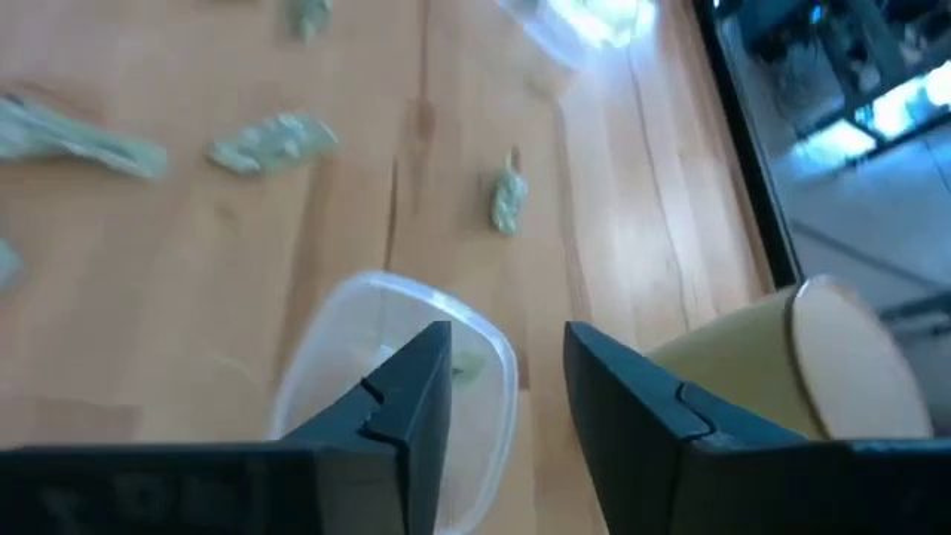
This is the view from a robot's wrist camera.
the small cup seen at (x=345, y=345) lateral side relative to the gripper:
Left
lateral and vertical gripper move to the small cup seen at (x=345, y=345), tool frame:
7 centimetres to the left, then 5 centimetres down
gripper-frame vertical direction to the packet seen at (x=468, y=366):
Down
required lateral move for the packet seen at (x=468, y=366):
Left
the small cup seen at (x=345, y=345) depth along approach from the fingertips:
9 centimetres
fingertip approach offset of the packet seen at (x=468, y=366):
8 centimetres
